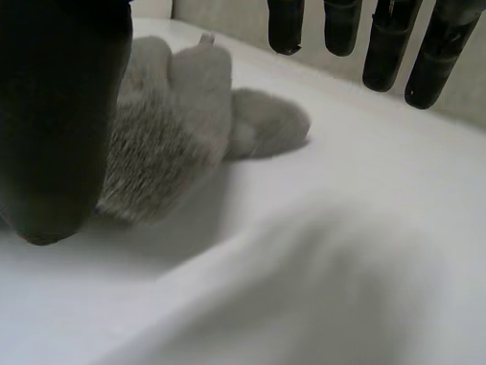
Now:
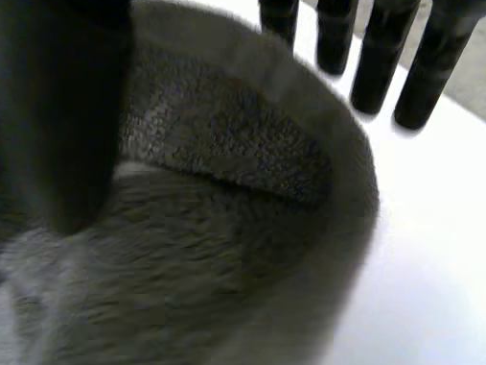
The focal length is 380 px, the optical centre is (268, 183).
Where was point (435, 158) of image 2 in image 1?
out of view
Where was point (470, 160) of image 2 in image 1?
out of view
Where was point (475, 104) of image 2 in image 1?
out of view
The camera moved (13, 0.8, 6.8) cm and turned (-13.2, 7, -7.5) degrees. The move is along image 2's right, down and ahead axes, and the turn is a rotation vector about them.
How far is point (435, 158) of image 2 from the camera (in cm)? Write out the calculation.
Match in image 1: out of view, so can't triangulate
Depth by eye ≈ 40.3 cm
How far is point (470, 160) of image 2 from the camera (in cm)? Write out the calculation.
Match in image 1: out of view, so can't triangulate
Depth by eye ≈ 42.5 cm
